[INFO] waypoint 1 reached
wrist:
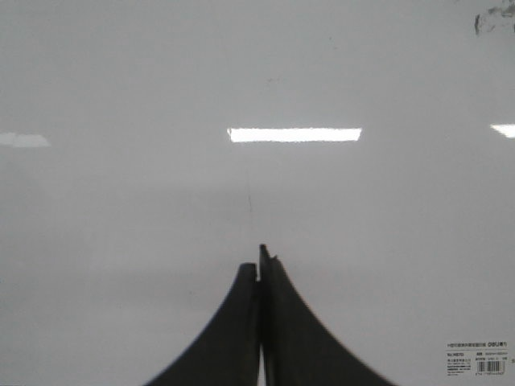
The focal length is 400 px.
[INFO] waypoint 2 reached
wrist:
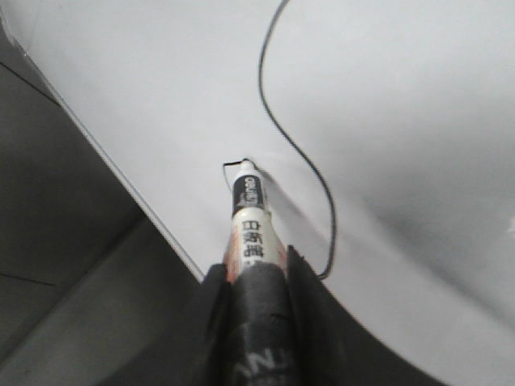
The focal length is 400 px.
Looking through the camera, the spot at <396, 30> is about five inches away.
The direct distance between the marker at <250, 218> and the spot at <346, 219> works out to two inches.
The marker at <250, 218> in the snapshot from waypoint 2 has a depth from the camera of six inches.
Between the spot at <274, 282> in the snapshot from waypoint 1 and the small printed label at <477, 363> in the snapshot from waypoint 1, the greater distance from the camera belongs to the small printed label at <477, 363> in the snapshot from waypoint 1.
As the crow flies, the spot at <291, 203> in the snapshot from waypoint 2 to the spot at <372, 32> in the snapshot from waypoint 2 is four inches.
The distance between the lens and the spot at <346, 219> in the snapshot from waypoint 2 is seven inches.
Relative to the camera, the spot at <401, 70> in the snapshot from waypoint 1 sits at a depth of twelve inches.
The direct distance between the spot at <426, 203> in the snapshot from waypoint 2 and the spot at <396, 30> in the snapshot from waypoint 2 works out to two inches.
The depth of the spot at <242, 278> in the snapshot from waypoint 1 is four inches.
